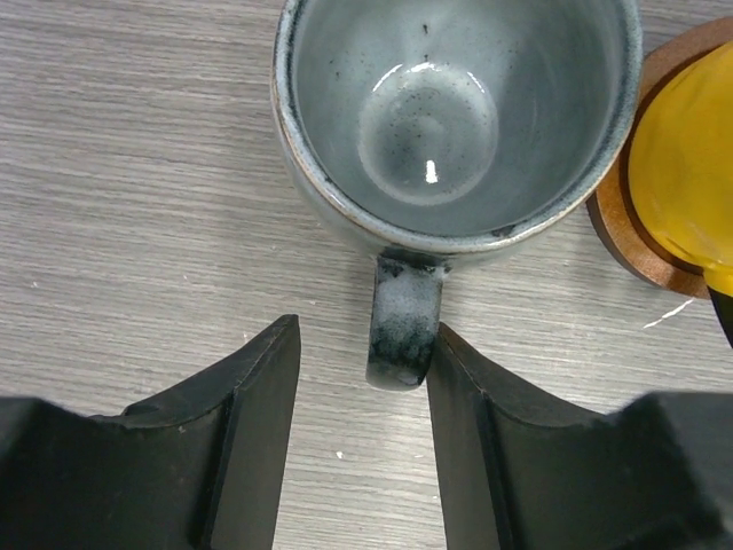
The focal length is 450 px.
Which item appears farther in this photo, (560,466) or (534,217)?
(534,217)

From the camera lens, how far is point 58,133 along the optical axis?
0.193 m

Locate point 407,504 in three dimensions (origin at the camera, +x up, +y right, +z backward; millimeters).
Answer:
(-107, 19, -209)

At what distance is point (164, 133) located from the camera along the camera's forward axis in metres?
0.191

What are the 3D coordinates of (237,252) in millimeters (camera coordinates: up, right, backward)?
(11, -57, -197)

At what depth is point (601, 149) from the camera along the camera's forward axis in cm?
9.8

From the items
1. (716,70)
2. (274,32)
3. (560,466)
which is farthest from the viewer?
(274,32)

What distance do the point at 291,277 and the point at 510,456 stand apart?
0.147 meters

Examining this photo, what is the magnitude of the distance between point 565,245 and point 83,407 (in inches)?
9.12

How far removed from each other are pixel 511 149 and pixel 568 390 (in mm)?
114

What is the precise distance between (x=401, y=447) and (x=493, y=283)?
0.281 ft

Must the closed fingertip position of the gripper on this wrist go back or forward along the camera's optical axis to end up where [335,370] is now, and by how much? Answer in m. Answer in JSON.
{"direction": "forward", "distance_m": 0.053}

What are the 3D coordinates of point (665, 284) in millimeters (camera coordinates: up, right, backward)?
(-3, 122, -180)

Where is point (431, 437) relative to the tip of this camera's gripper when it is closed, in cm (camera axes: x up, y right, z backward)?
(-5.6, 3.2, -5.5)

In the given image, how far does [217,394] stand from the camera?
82mm

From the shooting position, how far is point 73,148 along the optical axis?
0.193 m

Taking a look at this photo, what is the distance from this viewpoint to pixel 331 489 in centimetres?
21.0

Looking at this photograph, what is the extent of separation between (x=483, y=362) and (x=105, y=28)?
0.203 m

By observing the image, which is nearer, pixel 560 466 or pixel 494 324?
pixel 560 466

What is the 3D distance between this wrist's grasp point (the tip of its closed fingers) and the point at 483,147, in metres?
0.078

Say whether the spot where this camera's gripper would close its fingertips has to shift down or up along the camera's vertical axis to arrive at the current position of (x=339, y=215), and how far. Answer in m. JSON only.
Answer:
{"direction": "up", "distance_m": 0.031}

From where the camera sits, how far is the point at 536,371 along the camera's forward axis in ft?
0.652

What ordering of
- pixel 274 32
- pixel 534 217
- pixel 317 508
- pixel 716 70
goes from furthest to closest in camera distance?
pixel 317 508, pixel 274 32, pixel 716 70, pixel 534 217

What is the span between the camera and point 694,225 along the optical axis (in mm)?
140

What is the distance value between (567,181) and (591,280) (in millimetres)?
104

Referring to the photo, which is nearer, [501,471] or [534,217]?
[501,471]

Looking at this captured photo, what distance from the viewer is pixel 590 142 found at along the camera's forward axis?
10.3 centimetres
